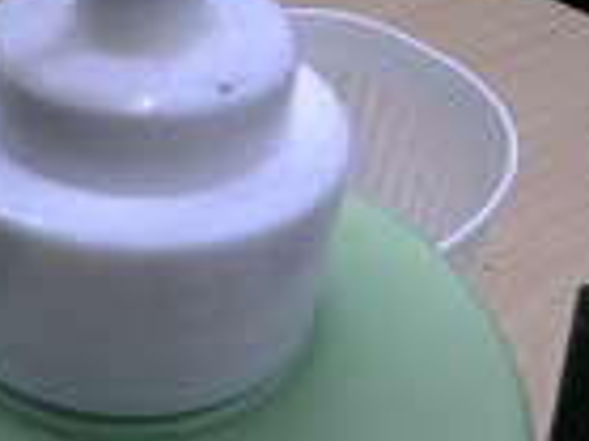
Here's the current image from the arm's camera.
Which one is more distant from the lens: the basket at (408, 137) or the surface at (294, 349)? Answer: the basket at (408, 137)
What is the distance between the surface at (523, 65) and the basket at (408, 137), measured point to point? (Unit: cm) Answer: 22.7 centimeters
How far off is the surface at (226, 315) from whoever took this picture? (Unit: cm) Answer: 6.7 centimeters
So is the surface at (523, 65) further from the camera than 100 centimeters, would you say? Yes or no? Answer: no
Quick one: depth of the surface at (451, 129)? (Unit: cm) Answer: 31.8 centimeters
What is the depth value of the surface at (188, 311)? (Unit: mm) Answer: 65 millimeters
